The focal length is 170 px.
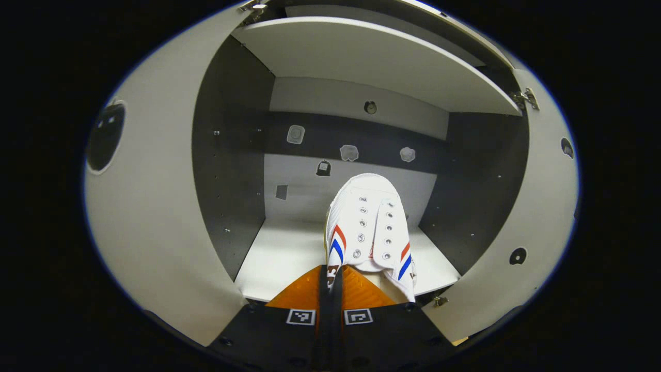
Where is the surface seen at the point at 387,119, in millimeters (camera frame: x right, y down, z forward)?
(119, -162, 300)

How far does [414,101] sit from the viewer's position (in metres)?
0.281

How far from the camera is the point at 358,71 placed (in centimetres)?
19.8

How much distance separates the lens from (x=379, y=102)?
0.281 meters

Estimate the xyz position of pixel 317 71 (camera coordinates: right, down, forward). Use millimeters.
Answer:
(-20, -224, 212)

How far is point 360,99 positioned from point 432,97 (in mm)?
153

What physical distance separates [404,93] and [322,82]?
0.167m

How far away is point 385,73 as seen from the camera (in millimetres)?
189

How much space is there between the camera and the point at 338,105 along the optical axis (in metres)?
0.280

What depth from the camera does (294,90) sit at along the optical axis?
25.6 centimetres

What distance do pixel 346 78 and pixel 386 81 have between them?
7.3 centimetres

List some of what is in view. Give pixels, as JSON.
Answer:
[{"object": "cabinet shelf", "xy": [273, 258]}]

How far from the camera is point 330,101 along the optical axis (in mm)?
275

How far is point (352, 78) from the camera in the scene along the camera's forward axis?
0.233 m
